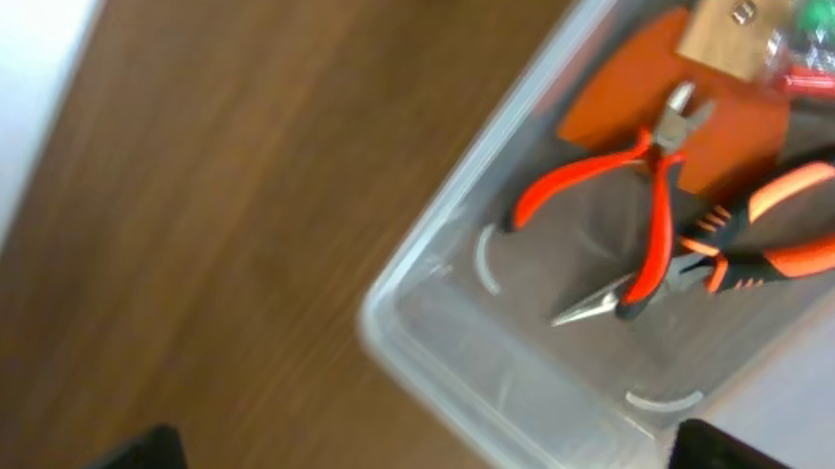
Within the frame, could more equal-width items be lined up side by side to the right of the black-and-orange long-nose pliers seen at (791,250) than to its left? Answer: no
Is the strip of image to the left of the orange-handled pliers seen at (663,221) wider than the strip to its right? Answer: yes
